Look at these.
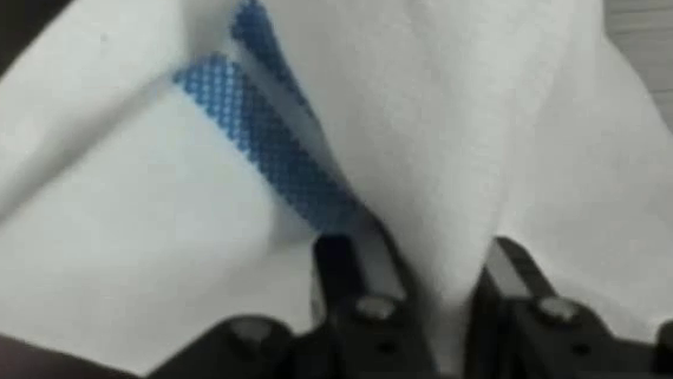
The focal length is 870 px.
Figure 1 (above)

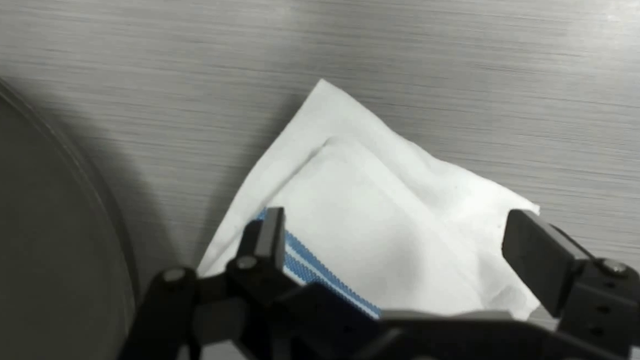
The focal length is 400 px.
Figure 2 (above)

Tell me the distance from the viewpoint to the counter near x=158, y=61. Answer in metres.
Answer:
0.245 m
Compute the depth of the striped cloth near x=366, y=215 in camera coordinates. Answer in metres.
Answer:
0.215 m
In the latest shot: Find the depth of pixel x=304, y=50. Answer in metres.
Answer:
0.235 m
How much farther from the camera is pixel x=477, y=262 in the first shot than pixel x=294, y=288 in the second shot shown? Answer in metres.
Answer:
0.048 m
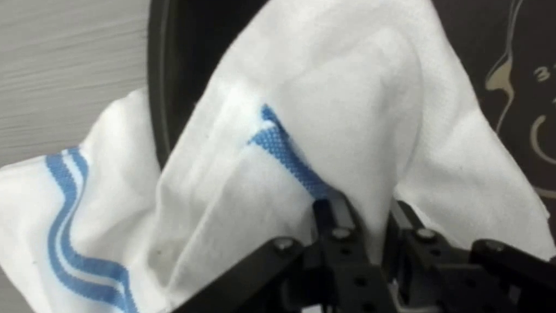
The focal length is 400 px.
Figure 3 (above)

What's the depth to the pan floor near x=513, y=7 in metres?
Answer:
0.156 m
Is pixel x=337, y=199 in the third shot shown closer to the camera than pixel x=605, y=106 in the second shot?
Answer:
yes
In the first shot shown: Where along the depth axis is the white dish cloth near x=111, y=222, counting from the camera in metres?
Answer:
0.165 m
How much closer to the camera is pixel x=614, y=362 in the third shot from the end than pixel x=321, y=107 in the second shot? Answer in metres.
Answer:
0.093 m
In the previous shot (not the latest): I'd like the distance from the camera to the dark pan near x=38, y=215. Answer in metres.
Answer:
0.268 m
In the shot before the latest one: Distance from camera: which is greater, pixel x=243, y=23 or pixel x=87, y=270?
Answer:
pixel x=87, y=270
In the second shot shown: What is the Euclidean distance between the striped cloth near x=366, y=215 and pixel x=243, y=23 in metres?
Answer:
0.133 m
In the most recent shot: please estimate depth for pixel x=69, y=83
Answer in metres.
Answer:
0.249 m
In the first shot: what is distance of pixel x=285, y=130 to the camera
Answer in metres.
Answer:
0.163 m
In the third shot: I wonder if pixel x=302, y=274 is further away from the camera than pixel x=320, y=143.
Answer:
no
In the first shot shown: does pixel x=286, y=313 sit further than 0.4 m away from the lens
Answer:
no
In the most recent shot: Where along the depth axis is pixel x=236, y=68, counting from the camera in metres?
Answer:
0.153 m
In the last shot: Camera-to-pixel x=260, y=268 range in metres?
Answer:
0.108 m
